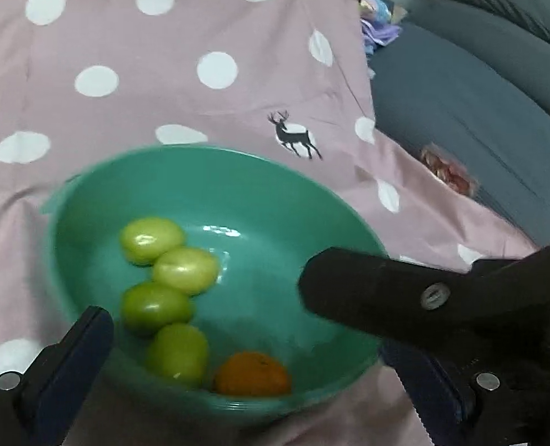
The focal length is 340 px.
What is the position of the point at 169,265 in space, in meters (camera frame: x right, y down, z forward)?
(-0.069, 0.029, 0.218)

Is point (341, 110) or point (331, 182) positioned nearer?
point (331, 182)

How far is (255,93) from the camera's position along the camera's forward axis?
1.785 feet

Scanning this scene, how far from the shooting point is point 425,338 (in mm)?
63

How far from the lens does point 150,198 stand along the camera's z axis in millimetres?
246

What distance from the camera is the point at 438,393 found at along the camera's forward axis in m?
0.07

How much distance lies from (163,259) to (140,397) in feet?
0.34

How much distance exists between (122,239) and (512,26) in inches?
39.27

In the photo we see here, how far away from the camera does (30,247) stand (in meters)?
0.18

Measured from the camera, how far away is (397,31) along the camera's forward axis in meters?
0.73

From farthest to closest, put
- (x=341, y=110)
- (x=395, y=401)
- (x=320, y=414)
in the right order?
(x=341, y=110) → (x=395, y=401) → (x=320, y=414)

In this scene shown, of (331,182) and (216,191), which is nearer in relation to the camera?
(216,191)

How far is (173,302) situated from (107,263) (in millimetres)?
64

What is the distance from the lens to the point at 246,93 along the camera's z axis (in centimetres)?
54.1

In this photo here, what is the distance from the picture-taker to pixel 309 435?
0.574 ft

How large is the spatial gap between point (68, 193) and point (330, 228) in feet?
0.60

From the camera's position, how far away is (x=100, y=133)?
367 millimetres

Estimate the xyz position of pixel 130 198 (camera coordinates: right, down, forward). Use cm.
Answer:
(-10.4, -1.7, 23.2)

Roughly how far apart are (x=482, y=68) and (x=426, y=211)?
42.6cm

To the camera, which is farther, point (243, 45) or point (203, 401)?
point (243, 45)

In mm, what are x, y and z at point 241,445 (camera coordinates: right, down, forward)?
(-15, 117, 151)

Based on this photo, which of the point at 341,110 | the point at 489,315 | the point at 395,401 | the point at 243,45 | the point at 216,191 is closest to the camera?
the point at 489,315

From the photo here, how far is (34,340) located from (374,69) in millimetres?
771
